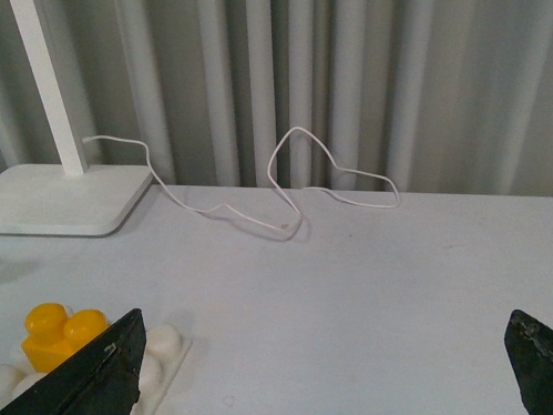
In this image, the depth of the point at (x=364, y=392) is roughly 12 inches.
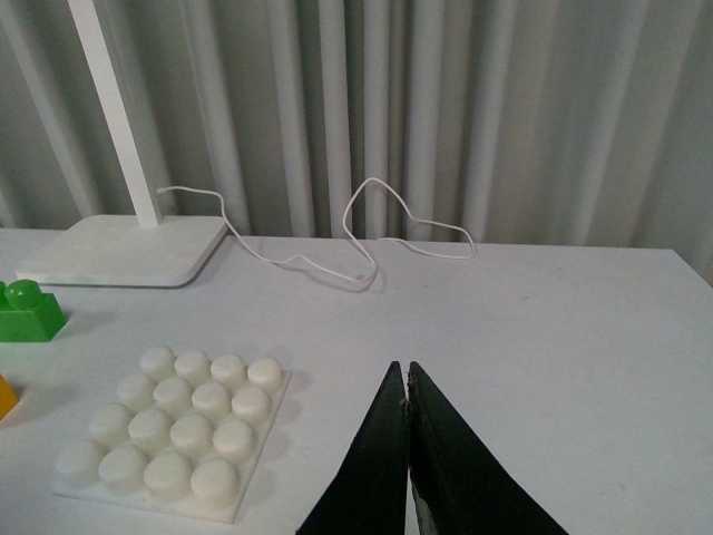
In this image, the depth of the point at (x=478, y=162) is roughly 21 inches.
